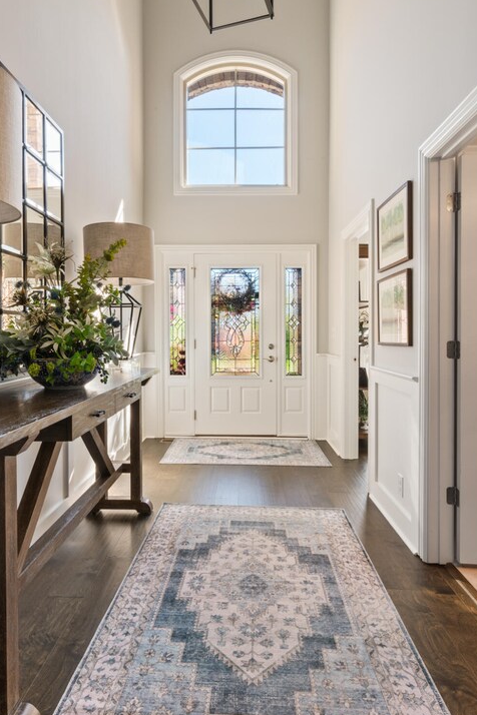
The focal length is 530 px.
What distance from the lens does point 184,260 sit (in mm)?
5899

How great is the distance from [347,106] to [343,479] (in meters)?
3.26

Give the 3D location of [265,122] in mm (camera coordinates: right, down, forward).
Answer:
(297, -2662, 6059)

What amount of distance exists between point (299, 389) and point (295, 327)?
0.68 m

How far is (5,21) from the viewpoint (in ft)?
7.94

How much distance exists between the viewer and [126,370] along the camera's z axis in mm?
3862

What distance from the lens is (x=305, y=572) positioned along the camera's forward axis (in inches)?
98.8

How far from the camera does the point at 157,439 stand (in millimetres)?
5802

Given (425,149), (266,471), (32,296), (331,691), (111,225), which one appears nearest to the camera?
(331,691)

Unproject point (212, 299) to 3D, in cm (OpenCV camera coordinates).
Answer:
(-29, -64, 594)

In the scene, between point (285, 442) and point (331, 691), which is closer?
point (331, 691)

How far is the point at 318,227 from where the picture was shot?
19.4ft

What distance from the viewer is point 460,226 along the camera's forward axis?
8.66ft

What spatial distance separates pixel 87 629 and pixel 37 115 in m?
2.51

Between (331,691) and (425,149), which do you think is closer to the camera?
(331,691)

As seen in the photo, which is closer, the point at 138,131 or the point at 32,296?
the point at 32,296

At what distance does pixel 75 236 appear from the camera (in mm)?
3477

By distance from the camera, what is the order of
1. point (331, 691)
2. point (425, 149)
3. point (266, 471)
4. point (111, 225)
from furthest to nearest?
point (266, 471) → point (111, 225) → point (425, 149) → point (331, 691)

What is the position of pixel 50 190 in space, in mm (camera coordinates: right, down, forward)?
(-1078, -956, 3018)

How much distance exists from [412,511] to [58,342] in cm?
204

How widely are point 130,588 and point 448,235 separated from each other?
2.24 meters

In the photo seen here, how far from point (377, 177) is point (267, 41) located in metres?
3.19

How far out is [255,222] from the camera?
5918 mm
